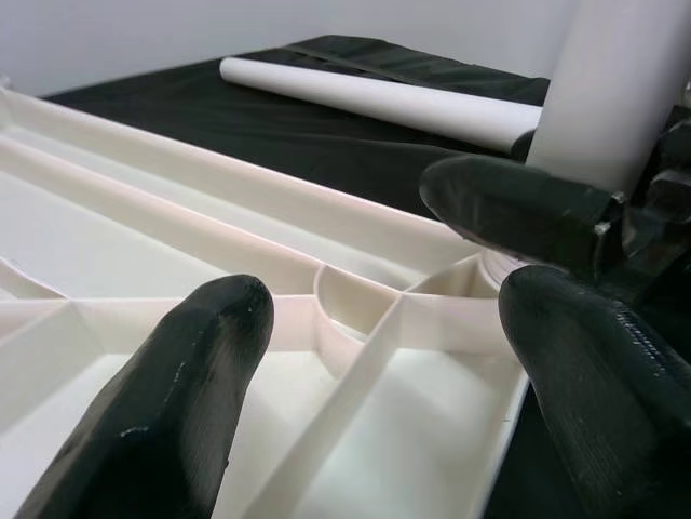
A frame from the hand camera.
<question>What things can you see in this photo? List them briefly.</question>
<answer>Black gripper fingers, white divided tray, white cylinders, black cloth</answer>
<question>Estimate the extra distance from the camera to the point at [162, 227] compared with the surface at [460, 347]. Measure in centimetres. Reply in plain English.</question>
<answer>The point at [162, 227] is 6.6 cm farther back.</answer>
<question>Distance, the point at [162, 227] to the surface at [29, 408] in centimetres? Reply in plain English.</question>
<answer>Just about 11.5 cm.</answer>
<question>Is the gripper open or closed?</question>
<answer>The gripper is open, with a wide gap between its fingers.</answer>
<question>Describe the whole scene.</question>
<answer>Dark gripper fingers reach in over a white tray split into compartments by thin walls. Behind it, a white cylinder lies on a black cloth-like surface, and another thick white cylinder rises at the upper right. The background is a plain pale grey wall.</answer>
